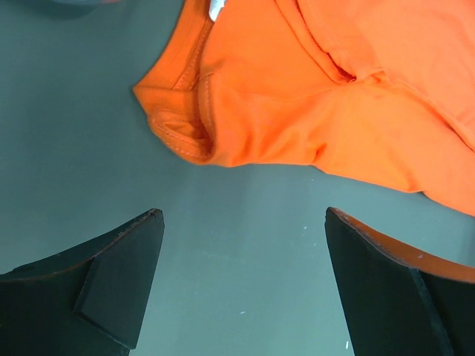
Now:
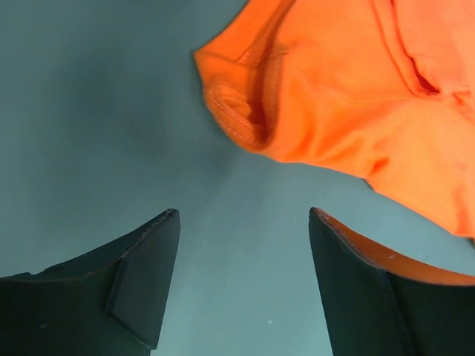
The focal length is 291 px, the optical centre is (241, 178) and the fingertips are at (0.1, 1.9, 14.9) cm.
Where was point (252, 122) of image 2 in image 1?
[196, 138]
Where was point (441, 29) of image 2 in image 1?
[347, 24]
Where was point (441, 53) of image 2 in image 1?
[352, 43]
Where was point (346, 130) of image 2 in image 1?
[283, 127]
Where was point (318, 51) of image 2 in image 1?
[242, 65]
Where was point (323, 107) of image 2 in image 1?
[256, 112]
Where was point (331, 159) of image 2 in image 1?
[274, 155]
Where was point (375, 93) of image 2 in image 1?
[302, 89]
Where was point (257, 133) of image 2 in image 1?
[202, 146]
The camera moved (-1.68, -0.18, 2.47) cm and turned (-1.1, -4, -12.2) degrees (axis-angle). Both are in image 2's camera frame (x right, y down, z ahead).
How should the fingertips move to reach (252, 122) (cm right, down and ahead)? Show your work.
In image 1: (196, 138)
Lens distortion: small
With the camera's turn undone = (196, 138) rotated by (1.1, 4, 12.2) degrees = (226, 126)
Disparity in x = 226 - 252 = -26 px
Pixels from centre = 226 - 241 = -15 px
Depth = (focal length * move right - pixels from centre * move ahead) / disparity = (291 * (-1.68) - (-15) * 2.47) / (-26) = (-488.88 - (-37.05)) / (-26) = -451.83 / (-26) = 17.4 cm
Right of the camera = (x - centre x) * depth / focal length = (252 - 241) * 17.4 / 291 = 0.7 cm
Down from the camera = (y - centre y) * depth / focal length = (122 - 178) * 17.4 / 291 = -3.3 cm
From the fingertips = (right, down, depth) - fingertips = (0.7, -3.3, 17.4) - (0.1, 1.9, 14.9) = (0.6, -5.2, 2.5) cm
Between the fingers? no
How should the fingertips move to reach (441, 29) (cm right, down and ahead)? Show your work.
In image 1: (347, 24)
Lens distortion: small
With the camera's turn undone = (347, 24) rotated by (1.1, 4, 12.2) degrees = (404, 41)
Disparity in x = 404 - 441 = -37 px
Pixels from centre = 404 - 241 = 163 px
Depth = (focal length * move right - pixels from centre * move ahead) / disparity = (291 * (-1.68) - 163 * 2.47) / (-37) = (-488.88 - 402.61) / (-37) = -891.49 / (-37) = 24.1 cm
Right of the camera ≈ 16.8 cm
Down from the camera ≈ -12.6 cm
From the fingertips = (right, down, depth) - fingertips = (16.8, -12.6, 24.1) - (0.1, 1.9, 14.9) = (16.7, -14.5, 9.2) cm
Between the fingers? no
